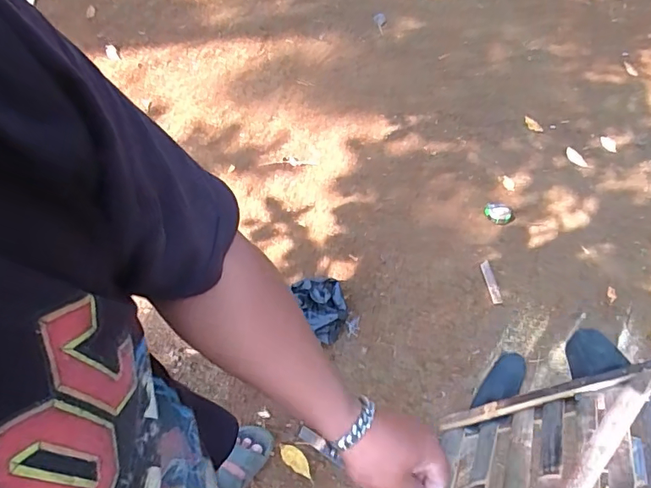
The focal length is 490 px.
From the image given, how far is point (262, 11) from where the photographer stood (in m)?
2.095

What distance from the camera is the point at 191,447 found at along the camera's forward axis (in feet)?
1.238

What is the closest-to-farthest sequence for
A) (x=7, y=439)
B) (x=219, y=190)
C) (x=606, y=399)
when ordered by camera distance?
(x=7, y=439)
(x=219, y=190)
(x=606, y=399)

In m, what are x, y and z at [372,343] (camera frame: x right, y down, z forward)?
(0.132, 0.280, 1.364)

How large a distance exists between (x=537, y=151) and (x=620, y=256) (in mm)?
470

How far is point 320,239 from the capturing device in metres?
1.566

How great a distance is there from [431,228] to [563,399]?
1.013 m

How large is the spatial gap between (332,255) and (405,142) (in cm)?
53.3

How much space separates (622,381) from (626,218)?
1.264m

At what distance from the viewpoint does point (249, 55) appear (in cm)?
198.9

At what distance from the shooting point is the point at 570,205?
5.328 ft

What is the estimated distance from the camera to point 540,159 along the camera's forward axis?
5.601 feet

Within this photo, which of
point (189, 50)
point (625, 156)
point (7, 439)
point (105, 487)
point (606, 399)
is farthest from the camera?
point (189, 50)

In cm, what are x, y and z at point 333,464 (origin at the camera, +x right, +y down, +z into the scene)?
(2.3, 55.1, 122.1)

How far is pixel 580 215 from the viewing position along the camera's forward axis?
1.598 meters

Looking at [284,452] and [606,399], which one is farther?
[284,452]

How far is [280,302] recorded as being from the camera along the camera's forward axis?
1.334 ft

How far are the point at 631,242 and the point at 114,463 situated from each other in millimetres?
1705

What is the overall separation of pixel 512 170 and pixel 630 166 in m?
0.438

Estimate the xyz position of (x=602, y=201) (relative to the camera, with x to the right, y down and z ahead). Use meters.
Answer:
(0.953, -0.146, 1.624)

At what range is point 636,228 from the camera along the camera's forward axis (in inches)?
61.44

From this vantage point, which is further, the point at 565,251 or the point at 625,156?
the point at 625,156

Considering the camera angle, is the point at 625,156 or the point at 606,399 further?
the point at 625,156
